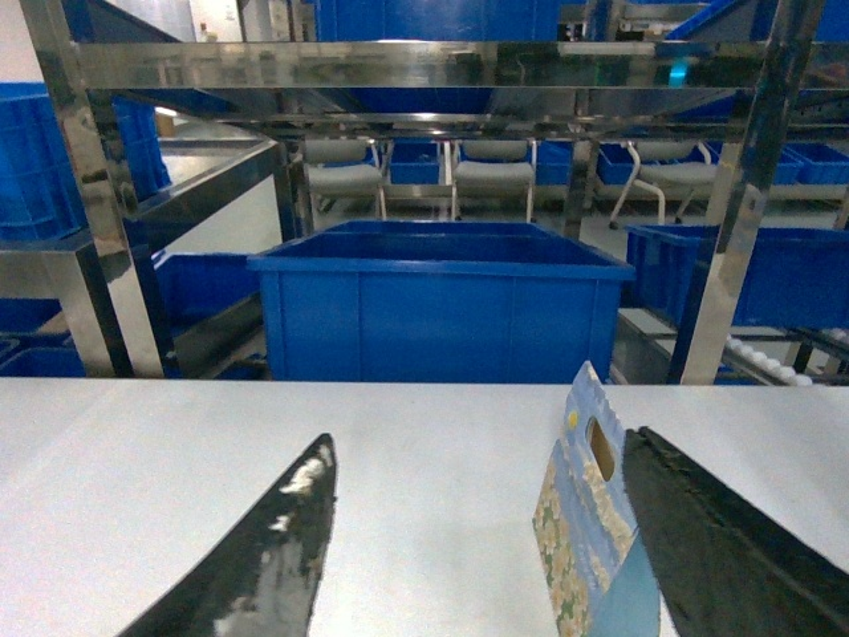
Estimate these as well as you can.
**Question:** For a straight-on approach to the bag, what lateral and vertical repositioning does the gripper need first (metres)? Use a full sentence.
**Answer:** For the TCP to aim directly at the bag, the required in-plane correction is 0.086 metres to the right and 0.205 metres down.

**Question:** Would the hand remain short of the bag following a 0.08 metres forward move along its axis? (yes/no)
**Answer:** Yes

